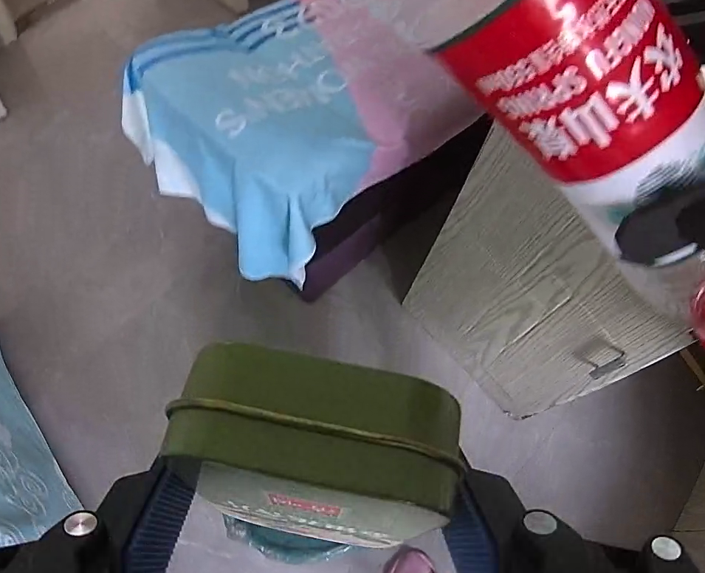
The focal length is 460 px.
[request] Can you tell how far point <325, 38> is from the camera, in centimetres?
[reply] It's roughly 69.6 cm from the lens.
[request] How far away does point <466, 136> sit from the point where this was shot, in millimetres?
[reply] Its depth is about 829 mm.
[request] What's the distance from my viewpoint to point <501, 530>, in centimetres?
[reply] 7.0 cm or so.
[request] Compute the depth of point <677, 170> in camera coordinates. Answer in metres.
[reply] About 0.087 m.
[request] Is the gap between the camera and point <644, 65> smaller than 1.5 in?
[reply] Nope
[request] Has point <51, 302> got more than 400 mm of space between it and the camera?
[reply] Yep
